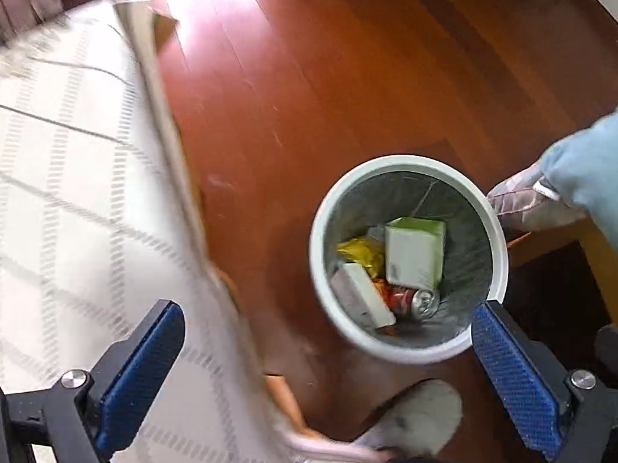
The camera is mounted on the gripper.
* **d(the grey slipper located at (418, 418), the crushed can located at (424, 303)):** 20.7 centimetres
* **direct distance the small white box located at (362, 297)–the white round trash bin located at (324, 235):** 15.6 centimetres
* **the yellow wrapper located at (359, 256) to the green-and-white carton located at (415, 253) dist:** 10.1 centimetres
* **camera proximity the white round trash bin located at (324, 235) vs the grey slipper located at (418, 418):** the white round trash bin
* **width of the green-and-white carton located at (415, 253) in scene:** 8.5 centimetres
